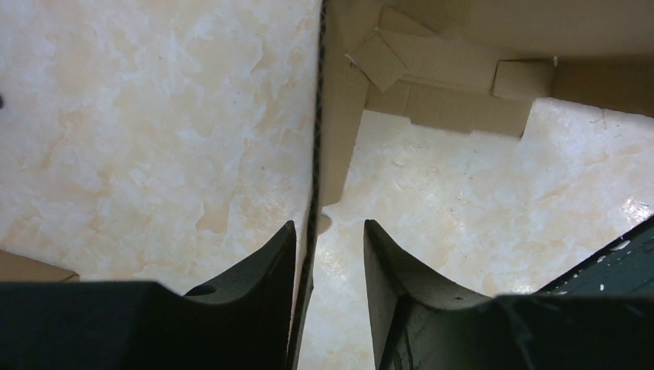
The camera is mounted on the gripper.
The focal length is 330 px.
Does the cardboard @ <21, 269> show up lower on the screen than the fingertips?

yes

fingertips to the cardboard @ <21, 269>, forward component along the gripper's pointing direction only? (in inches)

approx. 2.5 in

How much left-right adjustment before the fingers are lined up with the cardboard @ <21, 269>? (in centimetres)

30.6 cm to the left

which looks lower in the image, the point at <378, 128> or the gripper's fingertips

the gripper's fingertips

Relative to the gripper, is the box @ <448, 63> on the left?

no

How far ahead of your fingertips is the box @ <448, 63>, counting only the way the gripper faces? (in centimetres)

approx. 15.3 cm

